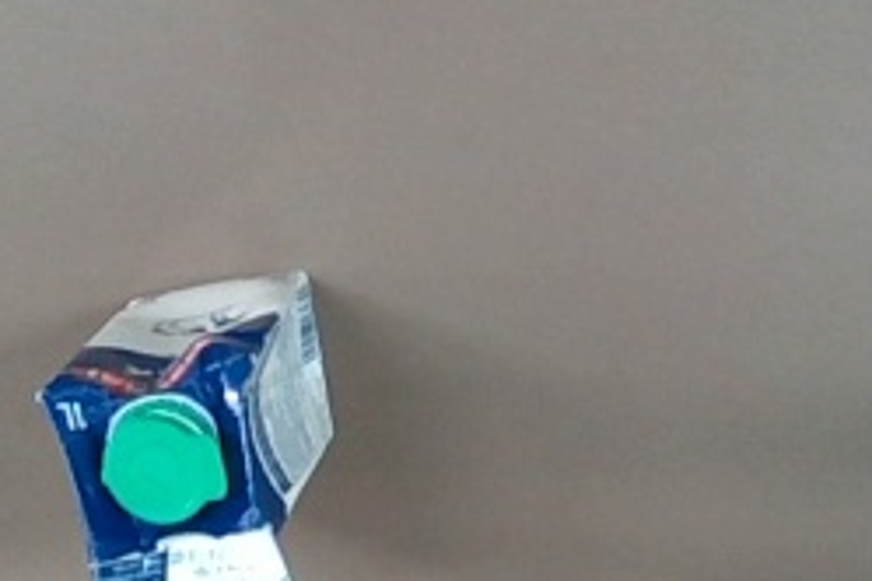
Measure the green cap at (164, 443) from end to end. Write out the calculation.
Actual size ≈ 3.4 cm
Opposite edges: (164, 397), (164, 523)
Size in pixels = 523 - 397 = 126 px
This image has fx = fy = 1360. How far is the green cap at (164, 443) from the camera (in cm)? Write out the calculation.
Distance from the camera = focal length · actual size / size in pixels = 1360 · 3.4 / 126 = 36.7 cm
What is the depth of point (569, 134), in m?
0.546
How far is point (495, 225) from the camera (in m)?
0.550
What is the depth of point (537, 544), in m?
0.562
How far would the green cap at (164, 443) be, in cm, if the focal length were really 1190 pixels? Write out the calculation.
Distance from the camera = focal length · actual size / size in pixels = 1190 · 3.4 / 126 = 32.1 cm
